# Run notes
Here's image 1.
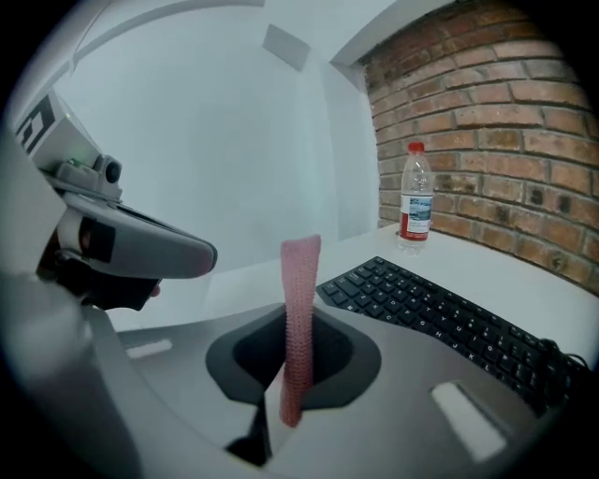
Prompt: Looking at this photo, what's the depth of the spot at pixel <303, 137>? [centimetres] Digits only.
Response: 49.4

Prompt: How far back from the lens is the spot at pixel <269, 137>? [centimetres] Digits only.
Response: 46.3

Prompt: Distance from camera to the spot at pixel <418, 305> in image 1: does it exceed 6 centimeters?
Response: yes

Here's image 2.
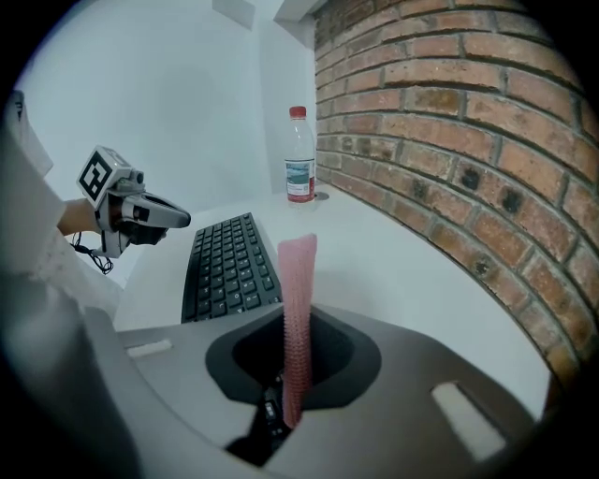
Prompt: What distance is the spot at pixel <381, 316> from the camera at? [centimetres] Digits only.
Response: 14.3

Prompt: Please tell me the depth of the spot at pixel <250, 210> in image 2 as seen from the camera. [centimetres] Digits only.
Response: 37.2

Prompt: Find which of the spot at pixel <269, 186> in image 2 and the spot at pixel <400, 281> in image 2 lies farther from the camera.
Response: spot at pixel <269, 186> in image 2

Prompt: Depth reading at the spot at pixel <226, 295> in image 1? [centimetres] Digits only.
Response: 21.8

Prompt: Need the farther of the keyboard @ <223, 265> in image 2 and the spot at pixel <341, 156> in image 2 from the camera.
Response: spot at pixel <341, 156> in image 2

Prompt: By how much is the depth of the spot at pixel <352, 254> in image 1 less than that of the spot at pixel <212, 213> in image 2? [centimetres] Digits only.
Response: 7.5

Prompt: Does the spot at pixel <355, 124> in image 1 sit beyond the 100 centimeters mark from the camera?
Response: no

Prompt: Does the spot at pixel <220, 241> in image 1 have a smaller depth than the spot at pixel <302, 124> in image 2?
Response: no

